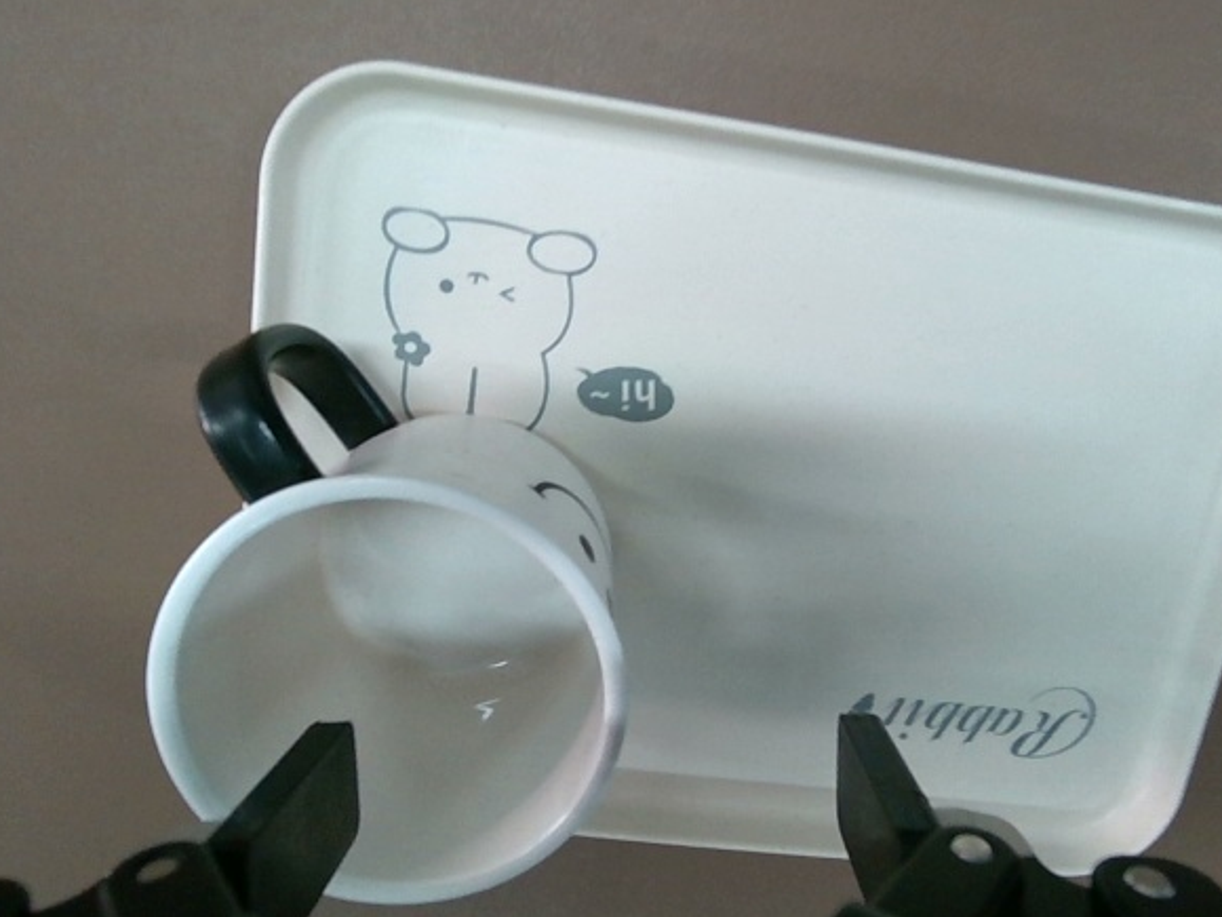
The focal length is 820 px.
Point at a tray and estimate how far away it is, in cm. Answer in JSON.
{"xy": [930, 431], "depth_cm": 24.8}
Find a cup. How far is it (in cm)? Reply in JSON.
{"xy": [416, 593], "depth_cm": 24.6}
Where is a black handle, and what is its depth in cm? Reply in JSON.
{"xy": [247, 428], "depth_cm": 16.2}
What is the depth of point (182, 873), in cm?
10.2
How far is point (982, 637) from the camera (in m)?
0.264
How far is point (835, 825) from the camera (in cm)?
27.1
